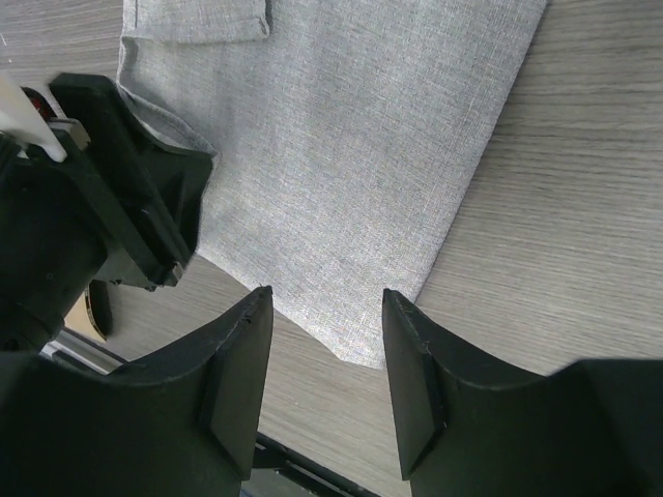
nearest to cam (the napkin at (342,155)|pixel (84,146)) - pixel (84,146)
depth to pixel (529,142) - 17.6 centimeters
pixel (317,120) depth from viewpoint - 22.4 centimeters
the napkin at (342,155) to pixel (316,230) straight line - 4.9 centimeters
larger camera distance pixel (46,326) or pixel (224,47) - pixel (224,47)
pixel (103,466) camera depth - 4.7 centimeters
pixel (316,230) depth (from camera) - 24.8 centimeters
